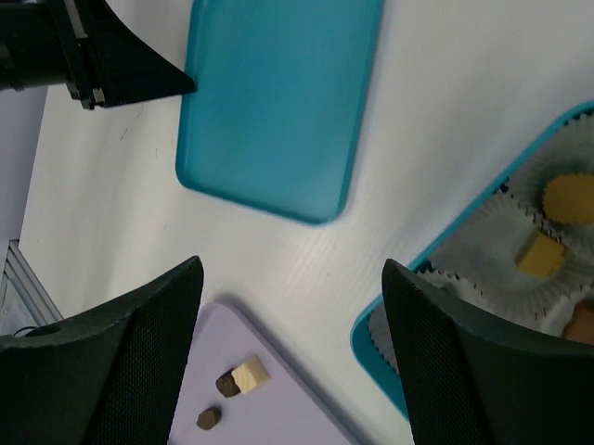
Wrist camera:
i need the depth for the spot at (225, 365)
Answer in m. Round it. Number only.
0.36
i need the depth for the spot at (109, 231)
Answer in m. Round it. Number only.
0.45
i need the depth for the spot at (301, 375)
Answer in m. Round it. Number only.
0.31
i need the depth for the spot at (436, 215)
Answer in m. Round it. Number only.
0.24
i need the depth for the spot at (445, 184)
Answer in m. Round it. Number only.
0.23
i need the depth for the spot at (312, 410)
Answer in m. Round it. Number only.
0.30
